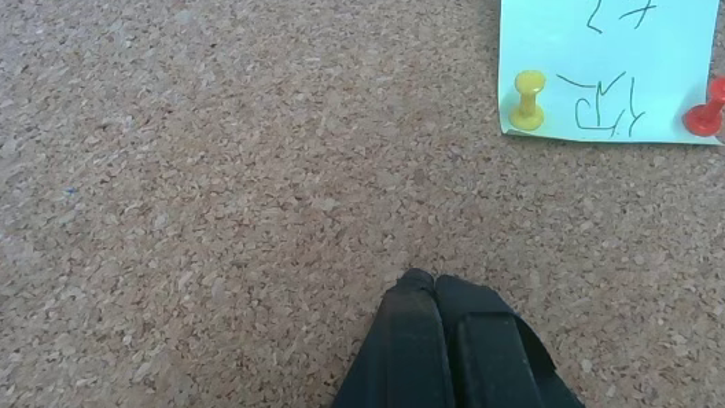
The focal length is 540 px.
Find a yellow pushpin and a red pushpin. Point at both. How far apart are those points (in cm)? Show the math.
Yellow pushpin: at (526, 116), depth ≈ 12.5 cm
Red pushpin: at (703, 118), depth ≈ 12.5 cm
Difference in the image plane ≈ 4.2 cm
Depth difference = 12.5 - 12.5 = 0.0 cm
Total distance = sqrt(difference in the image plane^2 + depth difference^2) = sqrt(4.2^2 + 0.0^2) = 4.2 cm
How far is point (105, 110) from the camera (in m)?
0.129
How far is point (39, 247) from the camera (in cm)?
11.0
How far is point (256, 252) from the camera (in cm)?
11.0
